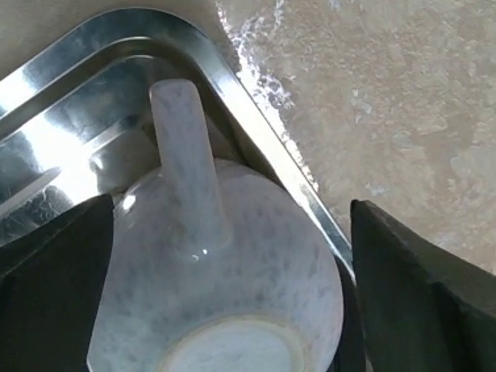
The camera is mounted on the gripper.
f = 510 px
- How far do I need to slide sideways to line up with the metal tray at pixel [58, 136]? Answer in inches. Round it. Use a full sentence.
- For the fingers to line up with the metal tray at pixel [58, 136], the hand should shift 3 in left.
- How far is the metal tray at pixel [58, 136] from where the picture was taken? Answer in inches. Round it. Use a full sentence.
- The picture puts the metal tray at pixel [58, 136] at a depth of 8 in.
